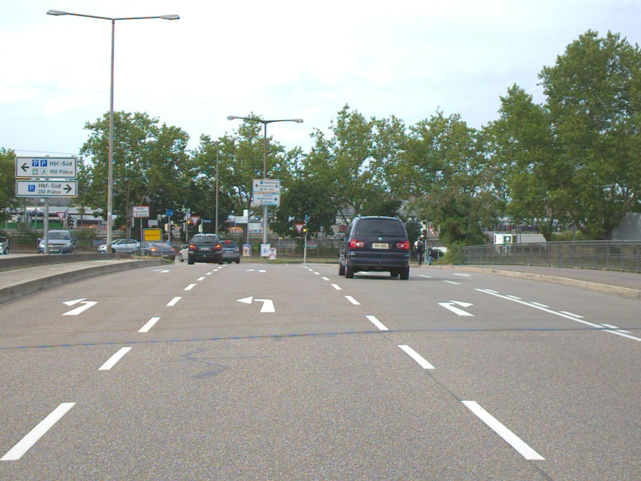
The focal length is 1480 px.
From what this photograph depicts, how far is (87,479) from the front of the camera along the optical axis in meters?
8.87

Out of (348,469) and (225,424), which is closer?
(348,469)

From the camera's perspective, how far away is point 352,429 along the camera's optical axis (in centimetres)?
1106

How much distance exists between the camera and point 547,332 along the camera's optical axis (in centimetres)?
2111

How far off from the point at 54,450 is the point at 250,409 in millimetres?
2532

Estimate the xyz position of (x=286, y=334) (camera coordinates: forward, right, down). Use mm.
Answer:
(19636, -456, 1237)

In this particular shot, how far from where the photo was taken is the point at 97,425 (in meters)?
11.1

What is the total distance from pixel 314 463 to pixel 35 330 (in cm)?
1132

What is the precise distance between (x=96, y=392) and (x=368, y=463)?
4.35 metres

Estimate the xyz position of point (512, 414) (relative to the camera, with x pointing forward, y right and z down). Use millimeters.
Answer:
(11894, 1535, 1384)

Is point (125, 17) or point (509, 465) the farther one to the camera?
point (125, 17)

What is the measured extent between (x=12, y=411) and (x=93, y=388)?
1736mm

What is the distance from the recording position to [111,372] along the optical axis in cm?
1491

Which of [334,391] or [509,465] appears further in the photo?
[334,391]

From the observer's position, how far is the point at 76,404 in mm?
12327

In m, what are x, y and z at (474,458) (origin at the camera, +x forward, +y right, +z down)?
(9.66, 1.00, 1.41)

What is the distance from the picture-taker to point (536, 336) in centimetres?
2006

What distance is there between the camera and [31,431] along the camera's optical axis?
1084 centimetres

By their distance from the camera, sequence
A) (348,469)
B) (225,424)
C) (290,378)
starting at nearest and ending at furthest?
(348,469), (225,424), (290,378)

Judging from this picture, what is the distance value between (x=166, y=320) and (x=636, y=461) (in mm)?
13057

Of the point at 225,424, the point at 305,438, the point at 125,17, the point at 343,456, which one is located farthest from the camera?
the point at 125,17

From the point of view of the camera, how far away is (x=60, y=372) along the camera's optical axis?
1499 centimetres

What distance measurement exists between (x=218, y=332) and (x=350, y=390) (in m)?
6.72
